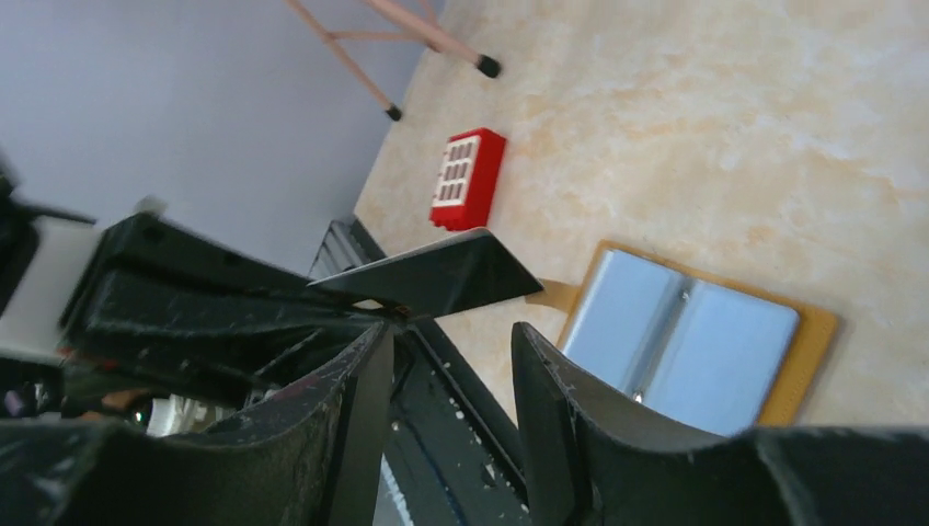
How far do I shift left or right to line up with the red block? Tell me briefly. Answer: Just about 3 millimetres right.
Along the tool's pointing axis, how far past the tip is the white grid? Answer in a sentence. Answer: That'd be 313 millimetres.
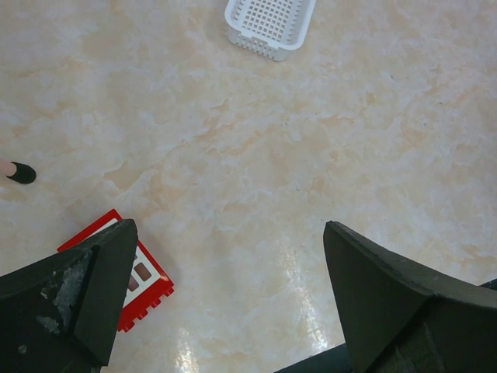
How far do I shift left or right to line up with the white slotted tray seen at 269,22? Tell me briefly. Answer: Just about 58 millimetres right.
Along the tool's pointing axis, how far past the tip is the white slotted tray seen at 269,22? Answer in a sentence. Answer: That'd be 398 millimetres.
